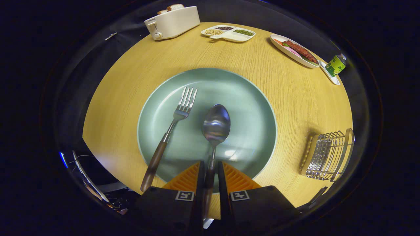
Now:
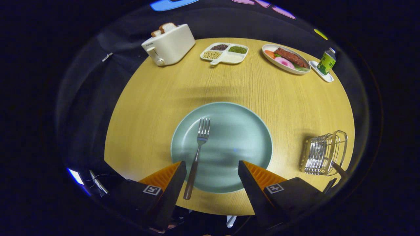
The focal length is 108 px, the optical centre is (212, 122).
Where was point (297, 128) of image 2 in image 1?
[302, 119]
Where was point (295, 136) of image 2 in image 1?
[300, 129]
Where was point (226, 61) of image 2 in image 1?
[229, 38]
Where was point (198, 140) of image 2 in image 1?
[176, 114]
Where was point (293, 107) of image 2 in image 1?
[300, 95]
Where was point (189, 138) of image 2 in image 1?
[164, 110]
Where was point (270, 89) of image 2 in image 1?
[275, 70]
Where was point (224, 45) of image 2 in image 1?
[229, 27]
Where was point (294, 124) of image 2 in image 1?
[300, 113]
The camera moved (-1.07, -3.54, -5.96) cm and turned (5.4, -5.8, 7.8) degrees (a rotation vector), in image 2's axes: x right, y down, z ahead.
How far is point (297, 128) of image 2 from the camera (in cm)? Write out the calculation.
Same point in image 1: (302, 119)
Lens distortion: too large to triangulate
Depth by eye ≈ 19.8 cm
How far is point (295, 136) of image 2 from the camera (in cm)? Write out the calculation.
Same point in image 1: (300, 129)
Lens distortion: too large to triangulate
Depth by eye ≈ 19.2 cm
